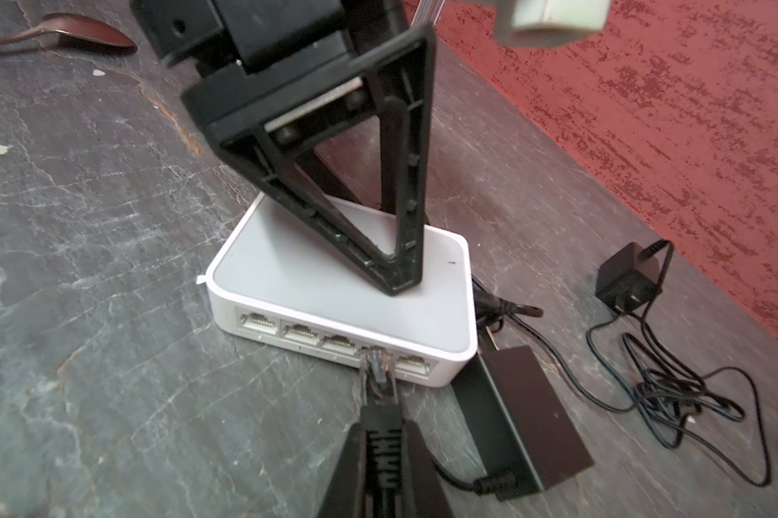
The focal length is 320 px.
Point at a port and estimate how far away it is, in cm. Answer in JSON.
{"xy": [297, 332], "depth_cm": 12.0}
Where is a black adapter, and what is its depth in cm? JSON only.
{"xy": [631, 270], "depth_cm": 23.4}
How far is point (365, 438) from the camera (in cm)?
8.4
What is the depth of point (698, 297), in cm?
33.9
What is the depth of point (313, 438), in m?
0.11
